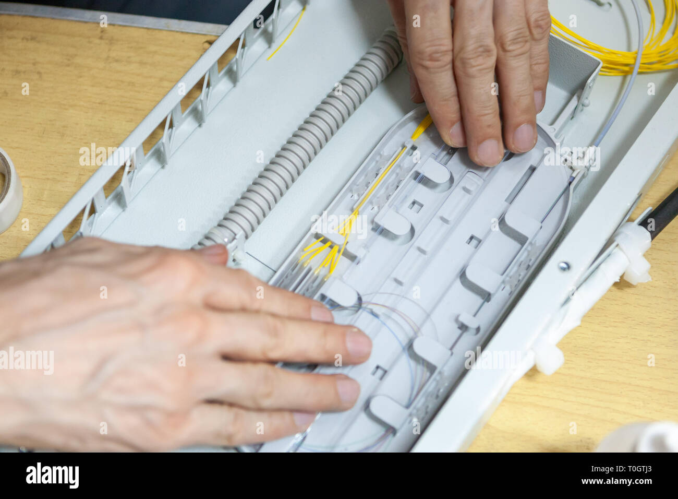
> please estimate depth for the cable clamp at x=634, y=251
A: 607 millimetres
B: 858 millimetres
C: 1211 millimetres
A
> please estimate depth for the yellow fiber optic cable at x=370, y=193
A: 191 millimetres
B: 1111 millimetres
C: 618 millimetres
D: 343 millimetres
C
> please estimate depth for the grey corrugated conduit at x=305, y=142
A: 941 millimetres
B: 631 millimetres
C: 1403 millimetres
B
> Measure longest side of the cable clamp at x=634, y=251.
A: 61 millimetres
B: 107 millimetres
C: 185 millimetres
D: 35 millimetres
D
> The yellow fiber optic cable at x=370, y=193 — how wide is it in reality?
3 millimetres
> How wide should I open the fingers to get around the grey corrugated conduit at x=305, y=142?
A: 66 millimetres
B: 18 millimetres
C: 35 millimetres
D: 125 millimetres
B
